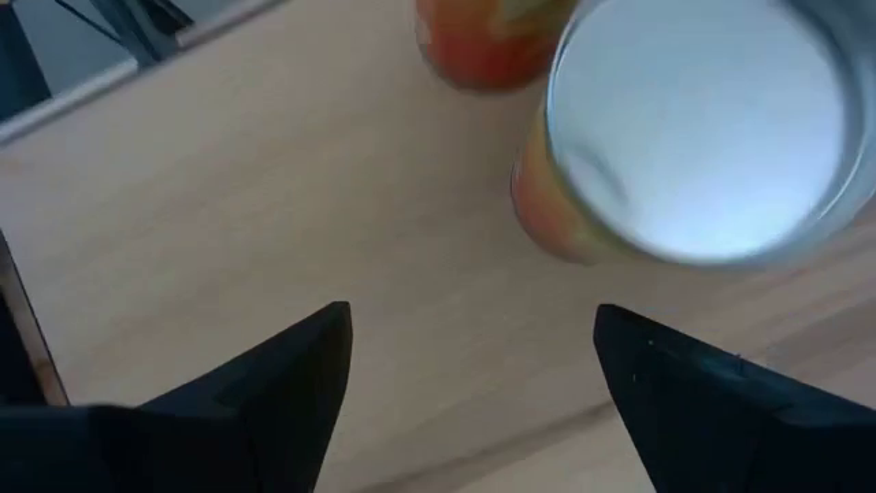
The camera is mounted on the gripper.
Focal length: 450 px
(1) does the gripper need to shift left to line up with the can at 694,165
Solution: no
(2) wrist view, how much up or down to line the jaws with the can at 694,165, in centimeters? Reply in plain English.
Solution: Viewed through the wrist-mounted camera, the can at 694,165 is displaced vertically from the gripper's boresight by 4.2 centimeters up.
